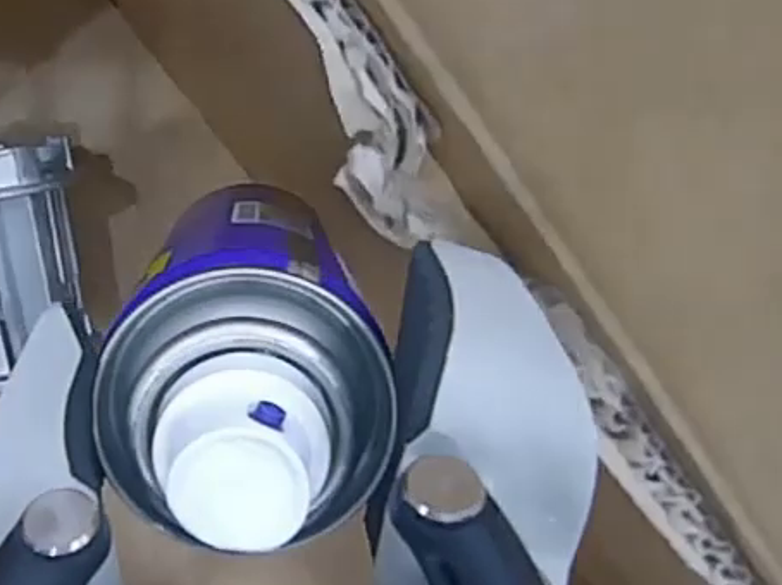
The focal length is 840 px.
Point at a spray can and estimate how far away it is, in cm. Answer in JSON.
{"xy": [243, 377], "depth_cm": 9.7}
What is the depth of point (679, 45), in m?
0.10
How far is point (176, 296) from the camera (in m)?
0.10
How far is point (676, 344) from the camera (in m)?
0.13
